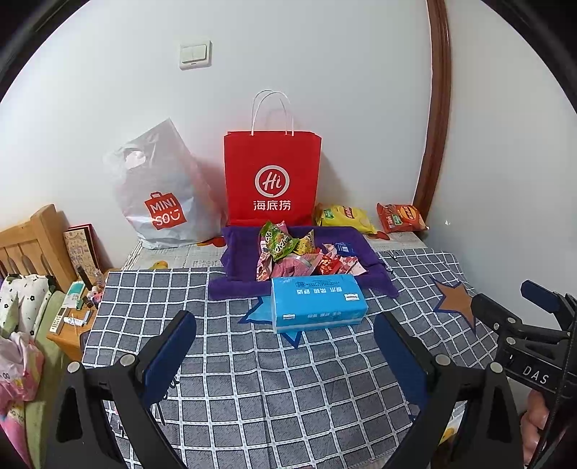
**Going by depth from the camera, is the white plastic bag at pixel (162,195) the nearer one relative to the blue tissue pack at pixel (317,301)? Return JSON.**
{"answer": false}

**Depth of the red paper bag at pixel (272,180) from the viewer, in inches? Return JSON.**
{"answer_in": 21}

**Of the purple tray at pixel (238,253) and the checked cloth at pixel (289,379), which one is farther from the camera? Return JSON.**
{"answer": "purple tray"}

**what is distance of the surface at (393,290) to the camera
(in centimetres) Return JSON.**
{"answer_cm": 43}

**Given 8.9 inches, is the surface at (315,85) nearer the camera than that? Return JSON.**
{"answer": false}

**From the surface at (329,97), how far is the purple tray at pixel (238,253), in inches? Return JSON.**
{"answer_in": 20}

